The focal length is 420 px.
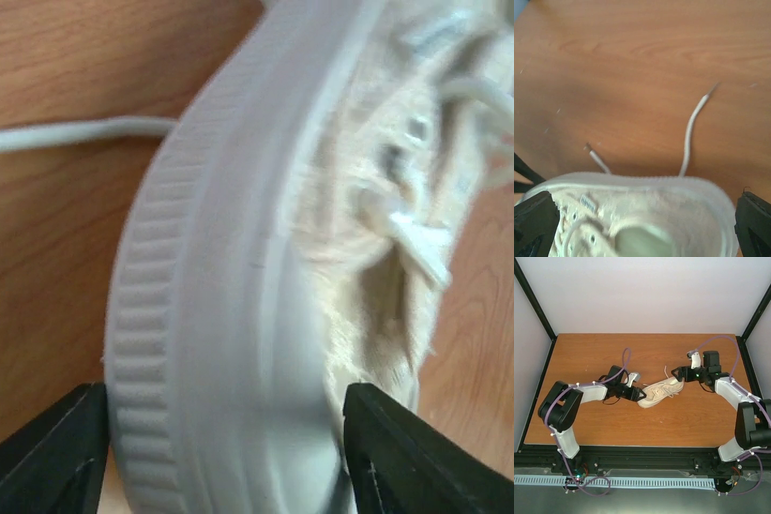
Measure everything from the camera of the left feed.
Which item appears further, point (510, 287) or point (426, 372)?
point (510, 287)

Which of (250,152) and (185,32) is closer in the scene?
(250,152)

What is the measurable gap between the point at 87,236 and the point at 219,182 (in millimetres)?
53

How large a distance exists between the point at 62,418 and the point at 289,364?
0.043 metres

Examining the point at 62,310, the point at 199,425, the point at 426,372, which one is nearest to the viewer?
the point at 199,425

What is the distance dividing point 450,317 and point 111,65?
0.210 metres

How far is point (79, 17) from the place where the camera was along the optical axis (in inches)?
5.13

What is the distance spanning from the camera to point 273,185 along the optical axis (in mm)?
86

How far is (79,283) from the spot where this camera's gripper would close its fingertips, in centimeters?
5.6

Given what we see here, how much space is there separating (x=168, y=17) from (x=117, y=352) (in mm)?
128

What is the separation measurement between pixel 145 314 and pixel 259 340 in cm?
2.5

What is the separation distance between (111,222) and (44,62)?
0.052 meters

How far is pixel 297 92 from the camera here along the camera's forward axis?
0.096 metres

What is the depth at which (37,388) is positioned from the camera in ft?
0.343

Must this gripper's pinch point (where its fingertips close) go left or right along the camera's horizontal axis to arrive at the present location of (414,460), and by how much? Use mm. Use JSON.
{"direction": "right", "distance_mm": 30}

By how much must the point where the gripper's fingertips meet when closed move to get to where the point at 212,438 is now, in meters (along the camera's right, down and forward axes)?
(-0.002, 0.000, -0.015)

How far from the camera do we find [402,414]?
0.076 metres

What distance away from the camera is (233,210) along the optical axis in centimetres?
8.6

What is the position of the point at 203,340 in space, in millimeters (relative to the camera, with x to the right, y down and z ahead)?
(-11, 16, 82)

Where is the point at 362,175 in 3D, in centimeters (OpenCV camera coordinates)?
(2.5, -1.9, 10.0)

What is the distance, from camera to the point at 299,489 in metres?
0.085

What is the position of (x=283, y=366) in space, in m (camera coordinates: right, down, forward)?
(0.005, 0.021, 0.082)

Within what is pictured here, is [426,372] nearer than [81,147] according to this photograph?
No

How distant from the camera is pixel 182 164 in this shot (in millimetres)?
96

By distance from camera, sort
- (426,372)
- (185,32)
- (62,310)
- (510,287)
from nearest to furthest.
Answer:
(62,310) < (185,32) < (426,372) < (510,287)

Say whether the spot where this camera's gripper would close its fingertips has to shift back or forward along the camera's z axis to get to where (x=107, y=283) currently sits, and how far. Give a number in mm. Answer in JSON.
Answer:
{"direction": "forward", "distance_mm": 27}

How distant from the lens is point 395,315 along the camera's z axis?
114 millimetres
